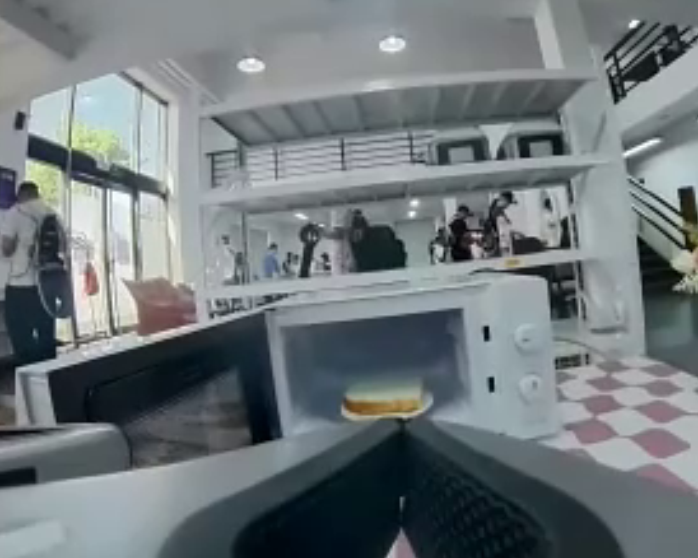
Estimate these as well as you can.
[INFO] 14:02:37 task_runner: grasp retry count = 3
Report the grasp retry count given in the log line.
The grasp retry count is 3.
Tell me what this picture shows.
A gripper is in front of an open white microwave with a slice of bread on a plate inside, with metal shelves, tall windows and several people in the background.
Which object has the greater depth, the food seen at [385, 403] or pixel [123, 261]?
Pixel [123, 261]
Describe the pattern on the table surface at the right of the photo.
It has a checkered pattern of white and dusty pink.
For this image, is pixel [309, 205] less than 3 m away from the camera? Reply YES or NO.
YES
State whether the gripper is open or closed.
It looks closed.
